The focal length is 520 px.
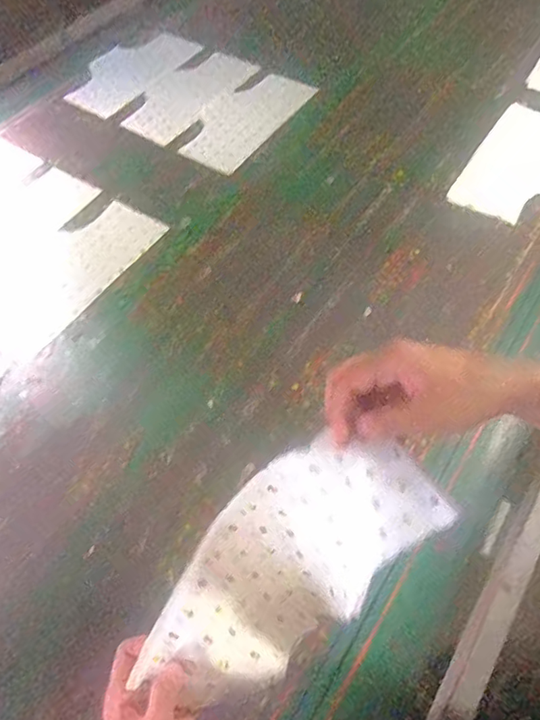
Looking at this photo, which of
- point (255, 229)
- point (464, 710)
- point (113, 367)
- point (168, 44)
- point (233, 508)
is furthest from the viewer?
point (168, 44)

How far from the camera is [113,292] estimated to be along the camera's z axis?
2.726 feet

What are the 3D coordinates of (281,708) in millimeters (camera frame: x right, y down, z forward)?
(12, 367, 548)

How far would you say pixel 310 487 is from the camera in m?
0.437

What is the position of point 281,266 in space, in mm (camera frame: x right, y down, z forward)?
(20, -154, 860)

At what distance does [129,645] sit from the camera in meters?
0.458

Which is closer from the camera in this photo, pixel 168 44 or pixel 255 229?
pixel 255 229

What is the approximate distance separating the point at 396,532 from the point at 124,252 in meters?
0.664

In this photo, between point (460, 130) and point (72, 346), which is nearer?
point (72, 346)

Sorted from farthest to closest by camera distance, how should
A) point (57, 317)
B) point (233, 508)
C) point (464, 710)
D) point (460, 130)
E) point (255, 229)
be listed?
point (460, 130), point (255, 229), point (57, 317), point (464, 710), point (233, 508)

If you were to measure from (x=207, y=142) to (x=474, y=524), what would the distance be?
840 mm

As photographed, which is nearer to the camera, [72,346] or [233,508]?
[233,508]

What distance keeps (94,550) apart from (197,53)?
3.921 ft

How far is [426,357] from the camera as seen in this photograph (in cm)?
38.6

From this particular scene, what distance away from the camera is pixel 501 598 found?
0.603 metres

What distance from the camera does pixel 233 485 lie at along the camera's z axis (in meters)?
0.662

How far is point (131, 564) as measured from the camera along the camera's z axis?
0.614m

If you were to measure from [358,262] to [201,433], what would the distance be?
386 millimetres

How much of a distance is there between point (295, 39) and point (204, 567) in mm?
1464

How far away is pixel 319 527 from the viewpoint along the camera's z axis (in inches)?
18.01

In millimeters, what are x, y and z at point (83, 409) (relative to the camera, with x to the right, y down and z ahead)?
(-253, 67, 705)

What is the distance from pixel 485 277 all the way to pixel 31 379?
71.8 cm

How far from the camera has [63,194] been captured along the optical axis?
97.9 centimetres
